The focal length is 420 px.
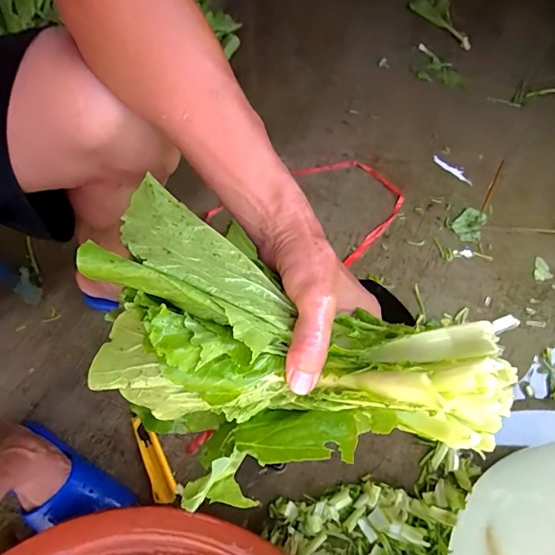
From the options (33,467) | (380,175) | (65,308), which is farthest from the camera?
(380,175)

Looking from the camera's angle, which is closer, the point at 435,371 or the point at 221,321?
the point at 435,371

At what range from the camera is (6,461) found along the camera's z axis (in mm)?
500

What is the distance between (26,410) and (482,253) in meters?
0.874

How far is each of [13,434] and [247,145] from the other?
515 millimetres

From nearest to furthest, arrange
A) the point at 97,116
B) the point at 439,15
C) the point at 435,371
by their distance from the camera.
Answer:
the point at 435,371
the point at 97,116
the point at 439,15

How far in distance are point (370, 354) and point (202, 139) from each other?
0.652 ft

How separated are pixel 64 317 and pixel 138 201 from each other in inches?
21.03

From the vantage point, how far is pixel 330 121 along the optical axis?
98.8 cm

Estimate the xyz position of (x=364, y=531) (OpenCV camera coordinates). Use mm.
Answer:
(125, 367, 609)

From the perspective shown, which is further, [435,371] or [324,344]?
[324,344]

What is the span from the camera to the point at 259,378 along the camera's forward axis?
29.6 centimetres

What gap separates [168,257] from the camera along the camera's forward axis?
0.289 meters

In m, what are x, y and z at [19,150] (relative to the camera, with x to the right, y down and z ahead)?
(-0.214, -0.105, 0.351)

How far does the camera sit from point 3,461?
1.605 ft

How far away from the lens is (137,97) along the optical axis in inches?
12.31

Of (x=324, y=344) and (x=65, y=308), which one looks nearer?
(x=324, y=344)

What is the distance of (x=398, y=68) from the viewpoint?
1.020 meters

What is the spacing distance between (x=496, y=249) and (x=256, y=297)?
0.710 meters

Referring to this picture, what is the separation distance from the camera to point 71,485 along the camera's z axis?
588 mm

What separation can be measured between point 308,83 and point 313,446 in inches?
37.67

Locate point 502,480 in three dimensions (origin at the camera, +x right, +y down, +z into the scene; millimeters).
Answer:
(322, 290, 605)

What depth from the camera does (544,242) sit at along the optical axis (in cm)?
84.9
